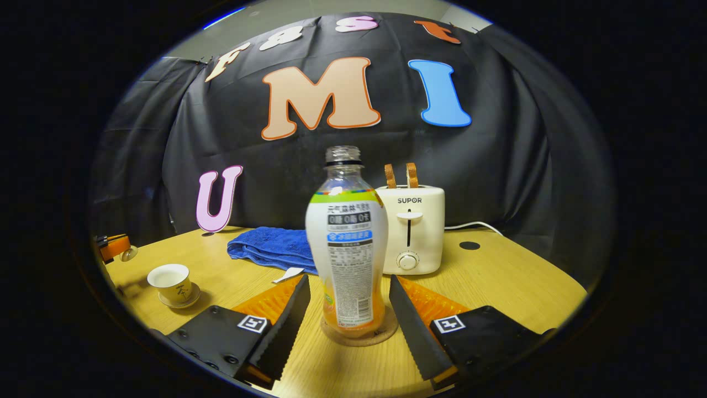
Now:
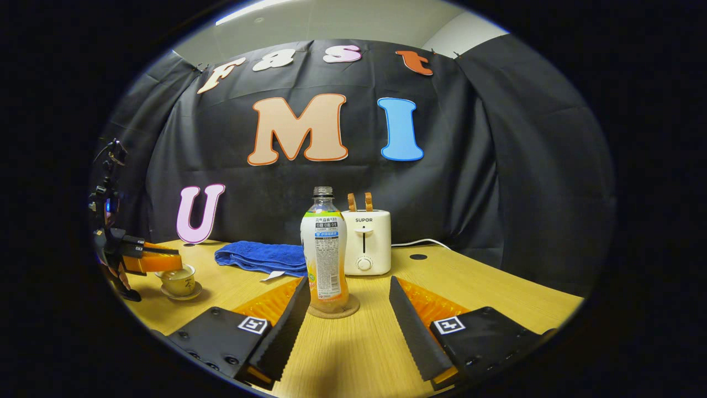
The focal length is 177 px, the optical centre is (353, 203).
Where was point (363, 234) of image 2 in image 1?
[409, 221]
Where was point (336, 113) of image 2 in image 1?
[361, 75]
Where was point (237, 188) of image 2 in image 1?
[255, 168]
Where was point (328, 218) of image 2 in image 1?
[353, 204]
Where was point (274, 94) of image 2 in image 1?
[286, 65]
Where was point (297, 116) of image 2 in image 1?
[314, 82]
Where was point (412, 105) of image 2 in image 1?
[448, 68]
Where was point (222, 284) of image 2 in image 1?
[227, 287]
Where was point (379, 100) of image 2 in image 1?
[409, 62]
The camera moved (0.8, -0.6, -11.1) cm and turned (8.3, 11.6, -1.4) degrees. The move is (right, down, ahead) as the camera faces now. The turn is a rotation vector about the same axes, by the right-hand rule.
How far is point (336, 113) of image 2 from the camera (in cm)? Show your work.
Same point in image 1: (361, 75)
Lens distortion: too large to triangulate
Depth by eye ≈ 57.2 cm
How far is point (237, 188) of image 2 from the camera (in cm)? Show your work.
Same point in image 1: (255, 168)
Lens distortion: too large to triangulate
Depth by eye ≈ 60.4 cm
